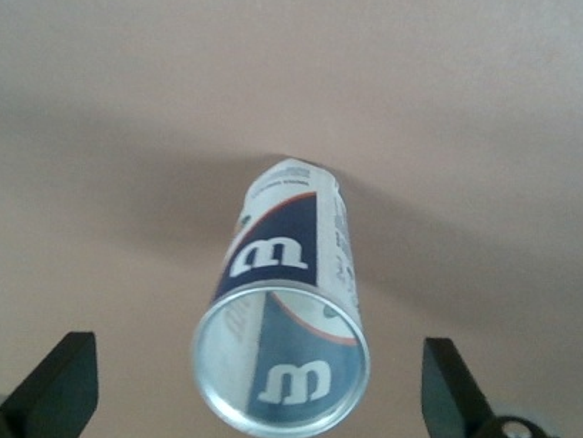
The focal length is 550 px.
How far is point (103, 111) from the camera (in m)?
0.42
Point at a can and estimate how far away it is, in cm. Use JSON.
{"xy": [272, 365], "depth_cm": 25.6}
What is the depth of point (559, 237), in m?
0.43
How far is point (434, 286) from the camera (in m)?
0.45
